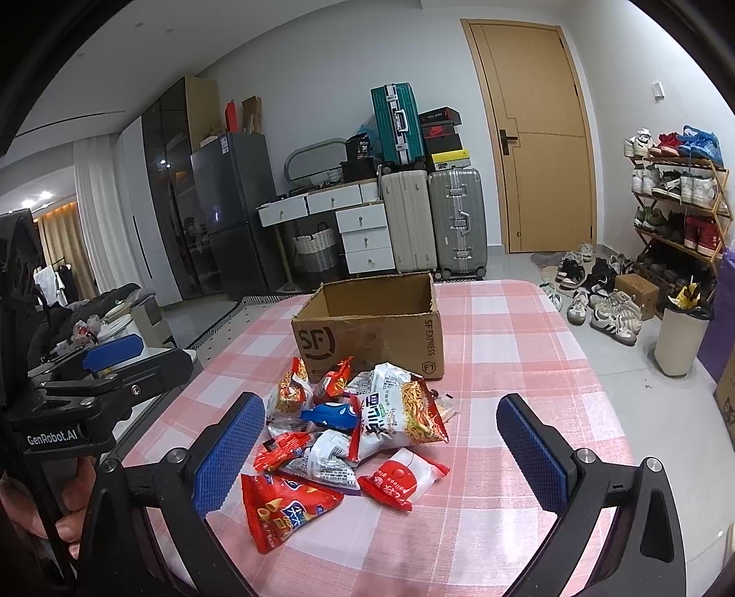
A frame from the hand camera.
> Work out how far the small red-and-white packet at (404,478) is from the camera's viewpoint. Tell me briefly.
The camera is separated from the small red-and-white packet at (404,478) by 25.0cm.
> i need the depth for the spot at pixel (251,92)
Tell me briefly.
In this image, the depth of the spot at pixel (251,92) is roughly 198.9cm.
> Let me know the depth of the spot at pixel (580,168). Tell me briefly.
Seen from the camera, the spot at pixel (580,168) lies at a depth of 183.2cm.
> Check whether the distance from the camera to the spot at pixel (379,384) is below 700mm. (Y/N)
Y
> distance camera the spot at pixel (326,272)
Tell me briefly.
The spot at pixel (326,272) has a depth from the camera of 236.1cm.
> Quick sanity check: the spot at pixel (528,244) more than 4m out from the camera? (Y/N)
N
